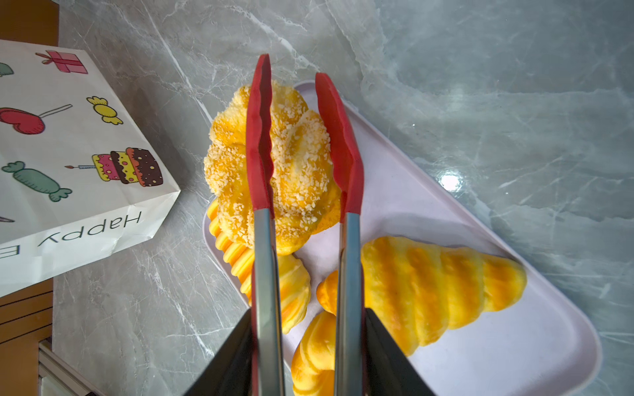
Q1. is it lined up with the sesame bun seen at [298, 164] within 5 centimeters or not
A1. yes

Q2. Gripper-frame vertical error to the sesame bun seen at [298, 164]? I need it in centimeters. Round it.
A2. The up/down offset of the sesame bun seen at [298, 164] from the tool axis, in the end effector's frame, is 4 centimeters up.

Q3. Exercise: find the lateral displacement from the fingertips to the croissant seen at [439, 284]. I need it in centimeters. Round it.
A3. The left/right displacement of the croissant seen at [439, 284] relative to the tool tip is 9 centimeters to the right.

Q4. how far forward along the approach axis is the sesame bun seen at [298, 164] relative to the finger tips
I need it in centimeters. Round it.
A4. For the fingertips to be even with the sesame bun seen at [298, 164], the arm must advance 8 centimeters.

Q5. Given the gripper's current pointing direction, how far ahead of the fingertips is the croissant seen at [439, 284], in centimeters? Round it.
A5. The croissant seen at [439, 284] lies ahead of the gripper tips, along the gripper axis, by 5 centimeters.

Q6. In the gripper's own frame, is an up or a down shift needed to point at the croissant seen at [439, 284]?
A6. In the tool frame, pointing straight at the croissant seen at [439, 284] requires the gripper to move down.

